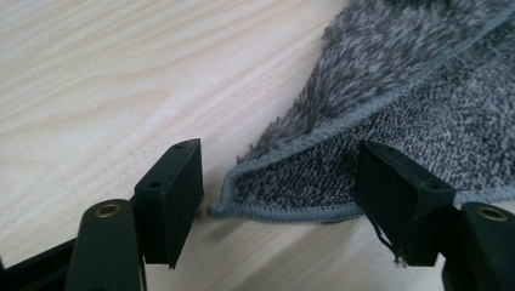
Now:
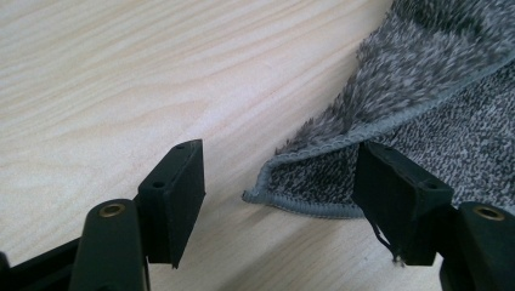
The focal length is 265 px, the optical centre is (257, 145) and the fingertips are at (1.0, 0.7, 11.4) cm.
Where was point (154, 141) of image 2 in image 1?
[110, 133]
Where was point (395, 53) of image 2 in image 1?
[359, 37]
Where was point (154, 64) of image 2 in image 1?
[114, 53]
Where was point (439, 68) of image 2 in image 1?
[408, 49]
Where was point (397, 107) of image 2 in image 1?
[364, 97]
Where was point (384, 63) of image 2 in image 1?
[347, 49]
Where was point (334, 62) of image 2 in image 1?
[305, 44]
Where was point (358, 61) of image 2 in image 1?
[323, 47]
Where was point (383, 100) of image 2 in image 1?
[347, 90]
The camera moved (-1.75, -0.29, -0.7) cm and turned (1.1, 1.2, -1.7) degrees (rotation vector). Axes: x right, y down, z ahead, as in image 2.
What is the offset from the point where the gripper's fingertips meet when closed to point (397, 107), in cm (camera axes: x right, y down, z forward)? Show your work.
Match in image 1: (364, 97)
Lens distortion: small
Corrected for the turn = (364, 97) rotated by (-1.1, -1.2, 1.7) degrees = (359, 106)
Disparity in x = 359 − 397 = -38 px
Pixels from centre = 359 − 257 = 102 px
Depth = (focal length × move right − pixels from centre × move ahead) / disparity = (265 × (-1.75) − 102 × (-0.7)) / (-38) = (-463.75 − (-71.4)) / (-38) = -392.35 / (-38) = 10.3 cm
Right of the camera = (x − centre x) × depth / focal length = (397 − 257) × 10.3 / 265 = 5.4 cm
Down from the camera = (y − centre y) × depth / focal length = (107 − 145) × 10.3 / 265 = -1.5 cm
From the fingertips = (right, down, depth) − fingertips = (5.4, -1.5, 10.3) − (1.0, 0.7, 11.4) = (4.4, -2.2, -1.1) cm
Would closing now pinch that exact spot? no
